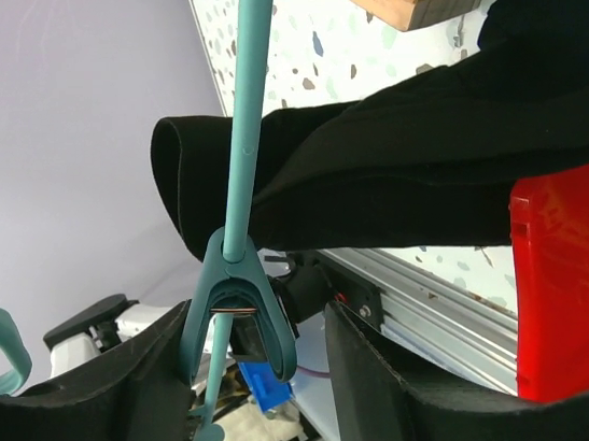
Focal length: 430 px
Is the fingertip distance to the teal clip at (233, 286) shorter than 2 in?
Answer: Yes.
